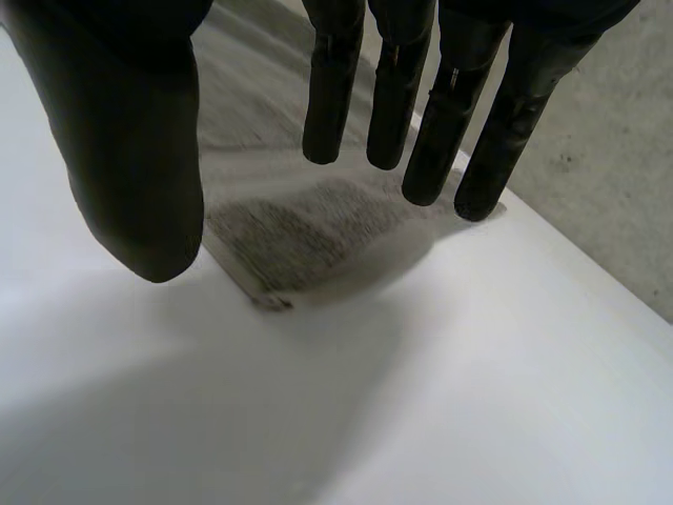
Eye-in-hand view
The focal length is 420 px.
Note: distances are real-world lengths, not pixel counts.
what is distance between the point at (625, 305) and the point at (558, 247)
3.5 in
How far away from the viewer does the point at (625, 305) sit?
17.3 in
How far away does the point at (620, 114) sit from the point where this was shot?
19.8 in
Give the depth of the point at (605, 194) relative to the camera.
20.6 in
Given 10 in, is the point at (558, 247) nearer the camera than that? True or false?
False
